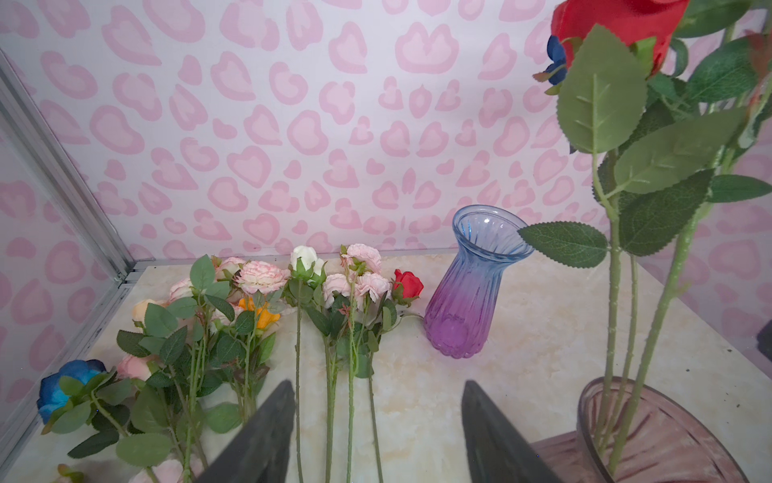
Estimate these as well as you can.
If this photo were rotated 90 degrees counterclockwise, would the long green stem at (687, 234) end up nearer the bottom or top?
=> top
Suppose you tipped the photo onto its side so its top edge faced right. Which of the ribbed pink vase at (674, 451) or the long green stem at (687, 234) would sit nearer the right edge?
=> the long green stem
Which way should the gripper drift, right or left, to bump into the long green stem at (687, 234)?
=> right
